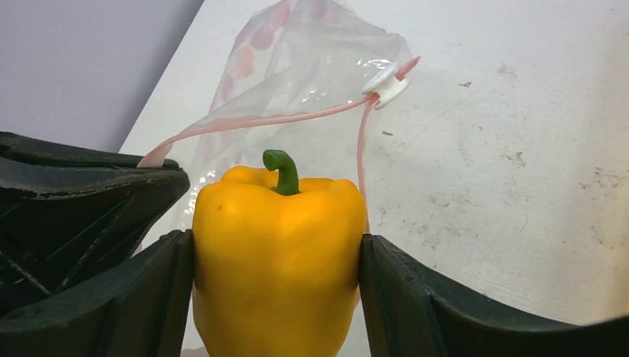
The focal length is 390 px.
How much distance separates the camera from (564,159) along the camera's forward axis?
14.02 inches

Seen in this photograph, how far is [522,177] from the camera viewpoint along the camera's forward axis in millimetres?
362

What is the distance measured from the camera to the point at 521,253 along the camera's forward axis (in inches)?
13.32

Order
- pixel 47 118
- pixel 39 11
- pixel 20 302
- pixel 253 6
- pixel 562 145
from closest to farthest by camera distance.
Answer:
1. pixel 20 302
2. pixel 562 145
3. pixel 39 11
4. pixel 47 118
5. pixel 253 6

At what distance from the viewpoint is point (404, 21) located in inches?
18.86

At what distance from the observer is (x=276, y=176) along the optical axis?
150 mm

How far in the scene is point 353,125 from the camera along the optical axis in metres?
0.449

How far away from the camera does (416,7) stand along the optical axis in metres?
0.481

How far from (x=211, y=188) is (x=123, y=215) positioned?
5.0cm

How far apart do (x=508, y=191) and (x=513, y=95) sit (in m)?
0.100

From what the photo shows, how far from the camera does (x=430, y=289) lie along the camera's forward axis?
9.0cm

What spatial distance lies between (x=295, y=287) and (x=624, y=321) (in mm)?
98

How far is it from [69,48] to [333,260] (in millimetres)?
561

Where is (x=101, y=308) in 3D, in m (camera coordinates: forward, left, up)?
(0.072, 0.041, -0.025)

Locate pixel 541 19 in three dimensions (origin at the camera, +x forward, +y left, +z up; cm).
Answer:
(41.6, -22.8, 16.0)

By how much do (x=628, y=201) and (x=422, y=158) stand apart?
165 millimetres

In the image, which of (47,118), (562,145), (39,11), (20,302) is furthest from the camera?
(47,118)

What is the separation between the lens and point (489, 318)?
71mm

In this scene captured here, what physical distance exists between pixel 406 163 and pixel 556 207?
5.28 inches

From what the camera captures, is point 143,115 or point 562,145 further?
point 143,115

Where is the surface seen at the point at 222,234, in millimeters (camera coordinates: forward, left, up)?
(126, 30, -18)

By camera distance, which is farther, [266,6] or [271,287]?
[266,6]

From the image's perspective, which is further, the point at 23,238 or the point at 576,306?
the point at 576,306
